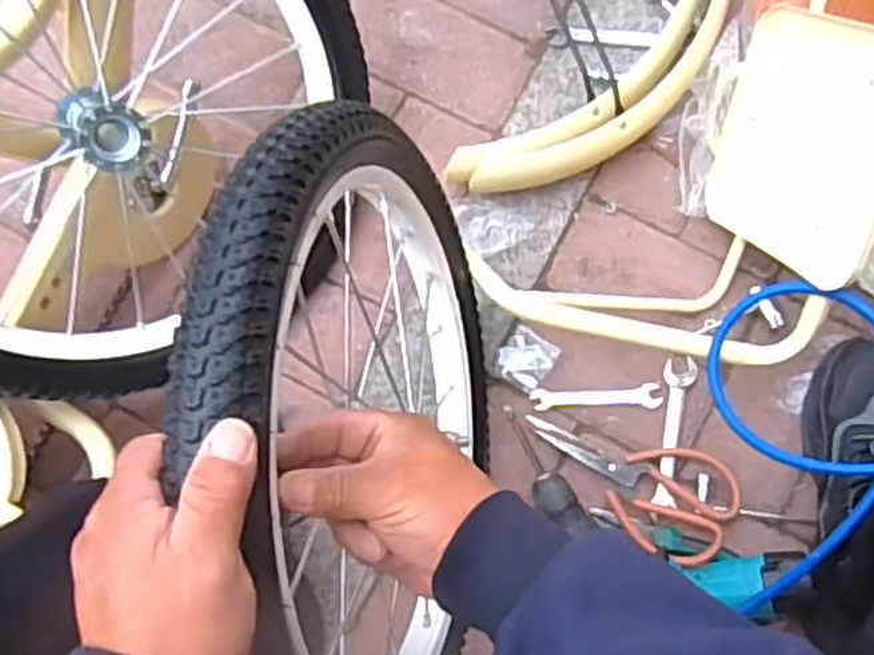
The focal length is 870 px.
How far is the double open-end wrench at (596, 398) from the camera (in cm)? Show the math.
Opposite edges: (531, 397), (664, 396)
True size across the line of sight ≈ 12.5 cm
Size in pixels = sqrt((664 - 531)^2 + (397 - 396)^2) = 133 px
Distance from the camera = focal length * true size / size in pixels = 870 * 12.5 / 133 = 81.8 cm
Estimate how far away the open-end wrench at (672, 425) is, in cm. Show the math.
Opposite edges: (683, 359), (657, 504)
True size across the line of sight ≈ 13.8 cm
Size in pixels = sqrt((683 - 657)^2 + (504 - 359)^2) = 147 px
Distance from the camera = focal length * true size / size in pixels = 870 * 13.8 / 147 = 81.7 cm
